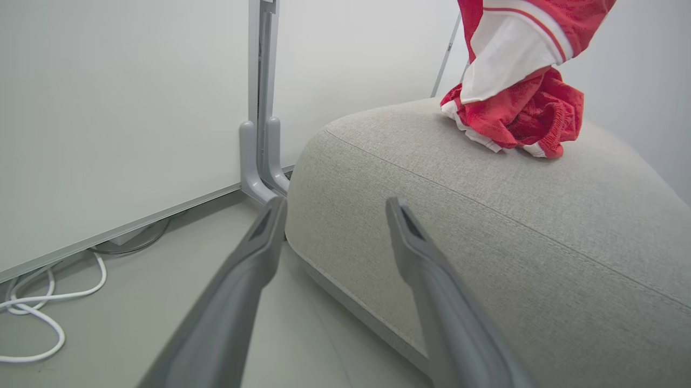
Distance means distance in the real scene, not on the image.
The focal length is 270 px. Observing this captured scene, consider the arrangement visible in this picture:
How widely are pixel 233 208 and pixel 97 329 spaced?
0.37 meters

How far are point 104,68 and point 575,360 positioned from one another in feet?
2.25

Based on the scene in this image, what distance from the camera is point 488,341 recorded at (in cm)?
5.2

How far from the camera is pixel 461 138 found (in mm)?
360

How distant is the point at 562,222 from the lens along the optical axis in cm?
25.4

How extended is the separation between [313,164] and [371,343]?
0.35m

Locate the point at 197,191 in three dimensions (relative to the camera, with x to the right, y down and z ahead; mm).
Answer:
(-341, 12, 608)

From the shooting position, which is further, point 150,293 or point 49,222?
point 150,293

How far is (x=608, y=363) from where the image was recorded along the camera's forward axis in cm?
22.1

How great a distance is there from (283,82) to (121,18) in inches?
13.36

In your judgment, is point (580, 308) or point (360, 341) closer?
point (580, 308)

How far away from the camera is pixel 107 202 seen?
0.46 meters

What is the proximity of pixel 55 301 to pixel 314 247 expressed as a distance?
47.1 centimetres

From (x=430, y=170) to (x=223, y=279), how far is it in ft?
0.93

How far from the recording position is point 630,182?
1.053ft

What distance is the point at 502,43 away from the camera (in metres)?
0.31

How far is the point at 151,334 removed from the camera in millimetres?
427

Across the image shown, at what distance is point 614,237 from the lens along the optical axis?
0.24 metres

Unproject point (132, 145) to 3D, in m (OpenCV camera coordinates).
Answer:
(-0.375, -0.073, 0.456)

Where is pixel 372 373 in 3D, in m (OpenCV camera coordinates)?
(0.046, 0.316, 0.440)

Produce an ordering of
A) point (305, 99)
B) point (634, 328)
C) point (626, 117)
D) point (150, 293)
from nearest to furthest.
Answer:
point (634, 328) < point (150, 293) < point (305, 99) < point (626, 117)

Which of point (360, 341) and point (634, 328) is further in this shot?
point (360, 341)

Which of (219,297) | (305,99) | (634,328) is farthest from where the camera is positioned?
(305,99)
